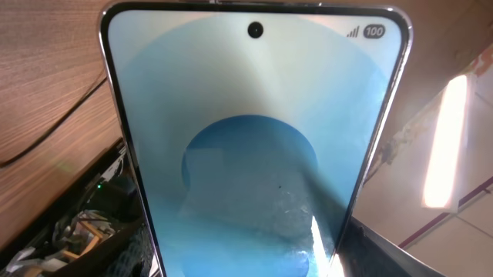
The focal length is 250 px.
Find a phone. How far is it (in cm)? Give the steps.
Pixel: (254, 84)
Opposite edges: (125, 139), (377, 139)
Size in pixels = 377 - 125 = 252 px
True size ≈ 7.3 cm
Depth = focal length × true size / size in pixels = 250 × 7.3 / 252 = 7.2 cm
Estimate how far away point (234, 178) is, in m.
0.079
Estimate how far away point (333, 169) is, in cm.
7.7
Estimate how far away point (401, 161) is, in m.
2.410
